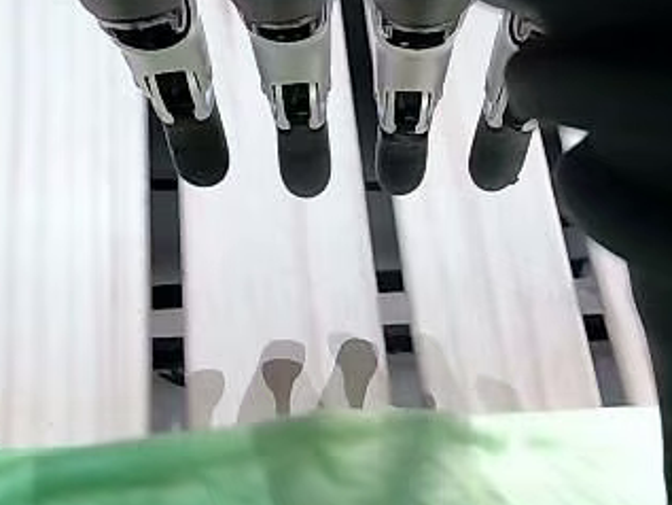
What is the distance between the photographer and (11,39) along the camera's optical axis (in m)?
0.245

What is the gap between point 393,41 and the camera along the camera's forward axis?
13.2 cm

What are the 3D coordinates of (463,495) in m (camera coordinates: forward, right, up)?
(0.183, 0.037, -0.070)

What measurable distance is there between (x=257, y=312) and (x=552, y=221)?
0.120 m

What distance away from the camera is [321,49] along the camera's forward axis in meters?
0.144

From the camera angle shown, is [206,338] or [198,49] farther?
[206,338]

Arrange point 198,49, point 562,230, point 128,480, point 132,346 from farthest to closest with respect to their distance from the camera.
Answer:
point 562,230 → point 132,346 → point 128,480 → point 198,49

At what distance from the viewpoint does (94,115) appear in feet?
0.782

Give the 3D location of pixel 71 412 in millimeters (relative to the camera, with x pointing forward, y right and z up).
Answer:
(192, -77, -47)

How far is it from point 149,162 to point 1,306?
68 mm

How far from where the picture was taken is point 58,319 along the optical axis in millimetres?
204

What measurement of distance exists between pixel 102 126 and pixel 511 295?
0.156m

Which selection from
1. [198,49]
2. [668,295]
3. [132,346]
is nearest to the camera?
[668,295]

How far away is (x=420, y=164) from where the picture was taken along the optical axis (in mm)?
167

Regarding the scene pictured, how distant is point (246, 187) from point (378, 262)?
5.3 cm

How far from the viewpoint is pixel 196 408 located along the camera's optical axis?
199mm

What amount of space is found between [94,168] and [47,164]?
14 mm

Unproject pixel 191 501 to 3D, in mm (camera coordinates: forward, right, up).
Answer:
(166, -37, -64)

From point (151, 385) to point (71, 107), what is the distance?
10.3cm

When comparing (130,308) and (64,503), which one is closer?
(64,503)

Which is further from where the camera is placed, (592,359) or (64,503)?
(592,359)

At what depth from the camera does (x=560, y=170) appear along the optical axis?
0.066 m

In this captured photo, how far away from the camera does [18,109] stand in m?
0.234
